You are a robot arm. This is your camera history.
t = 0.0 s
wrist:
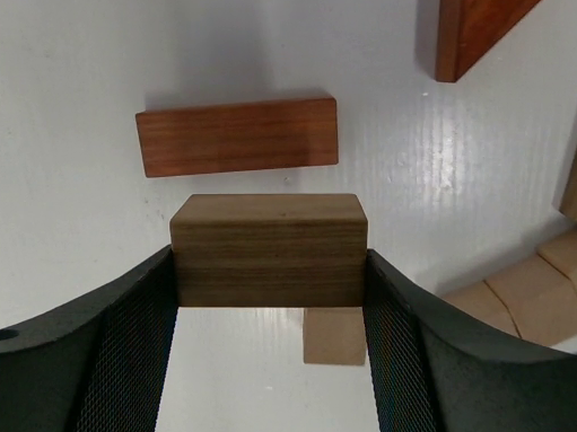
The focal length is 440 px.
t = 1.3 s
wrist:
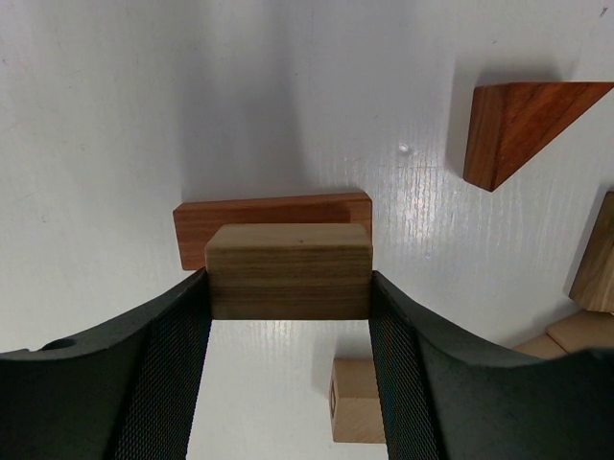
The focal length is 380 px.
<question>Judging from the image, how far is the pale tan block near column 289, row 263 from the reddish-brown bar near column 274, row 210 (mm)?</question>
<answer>44</answer>
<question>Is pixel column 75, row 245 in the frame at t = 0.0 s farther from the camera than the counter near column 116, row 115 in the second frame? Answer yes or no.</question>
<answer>Yes.</answer>
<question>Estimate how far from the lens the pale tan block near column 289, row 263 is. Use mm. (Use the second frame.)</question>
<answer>134</answer>
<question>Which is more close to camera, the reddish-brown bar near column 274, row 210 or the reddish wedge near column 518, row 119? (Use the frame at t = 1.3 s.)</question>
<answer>reddish wedge</answer>
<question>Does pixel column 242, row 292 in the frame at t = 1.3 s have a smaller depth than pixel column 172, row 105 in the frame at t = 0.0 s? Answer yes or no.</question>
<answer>Yes.</answer>
